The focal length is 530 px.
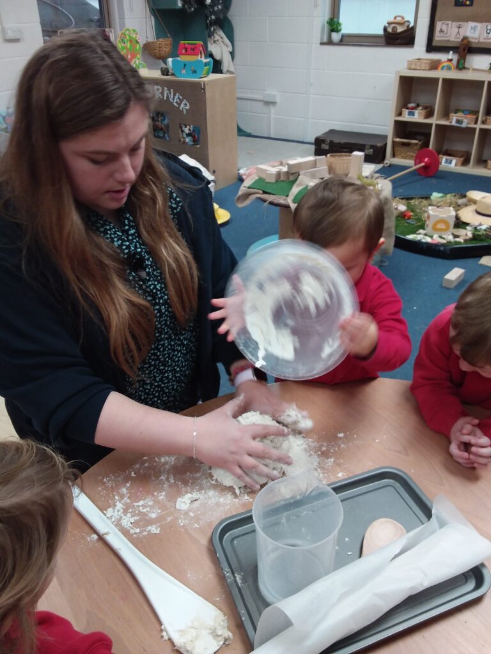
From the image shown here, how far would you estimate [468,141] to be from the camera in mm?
4316

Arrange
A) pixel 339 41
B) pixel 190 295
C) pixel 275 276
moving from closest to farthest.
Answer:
pixel 275 276
pixel 190 295
pixel 339 41

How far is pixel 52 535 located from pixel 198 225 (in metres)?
0.66

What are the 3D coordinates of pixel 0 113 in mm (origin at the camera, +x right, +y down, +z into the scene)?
(-1470, -1282, 3205)

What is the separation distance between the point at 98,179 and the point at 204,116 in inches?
125

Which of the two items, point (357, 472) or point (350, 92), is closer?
point (357, 472)

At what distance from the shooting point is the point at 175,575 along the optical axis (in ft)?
2.34

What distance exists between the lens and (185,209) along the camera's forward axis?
1.04m

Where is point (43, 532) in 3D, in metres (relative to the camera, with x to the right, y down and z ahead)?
(-0.20, 0.21, 0.53)

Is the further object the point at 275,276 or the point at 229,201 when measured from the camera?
the point at 229,201

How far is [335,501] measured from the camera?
2.32 ft

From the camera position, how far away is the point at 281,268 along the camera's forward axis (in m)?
0.85

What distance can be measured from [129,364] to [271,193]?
1801 mm

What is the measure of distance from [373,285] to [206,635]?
773mm

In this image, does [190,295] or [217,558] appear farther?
[190,295]

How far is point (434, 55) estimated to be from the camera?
4.18m

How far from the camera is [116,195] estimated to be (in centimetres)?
89

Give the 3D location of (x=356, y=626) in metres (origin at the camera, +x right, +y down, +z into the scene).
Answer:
(0.13, 0.35, 0.62)

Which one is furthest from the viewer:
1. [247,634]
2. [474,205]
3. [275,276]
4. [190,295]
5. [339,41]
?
[339,41]

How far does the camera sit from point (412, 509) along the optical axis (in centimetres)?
81

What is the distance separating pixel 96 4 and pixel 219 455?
179 inches

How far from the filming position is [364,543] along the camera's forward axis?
746 mm

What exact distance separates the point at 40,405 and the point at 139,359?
8.6 inches
